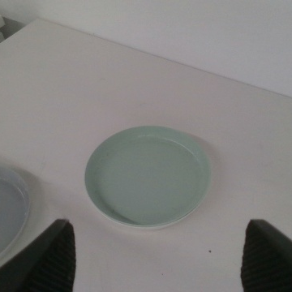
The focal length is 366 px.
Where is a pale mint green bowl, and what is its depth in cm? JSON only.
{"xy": [147, 175], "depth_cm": 55.0}
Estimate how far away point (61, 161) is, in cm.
58.9
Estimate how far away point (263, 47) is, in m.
0.621
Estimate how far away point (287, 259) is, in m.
0.088
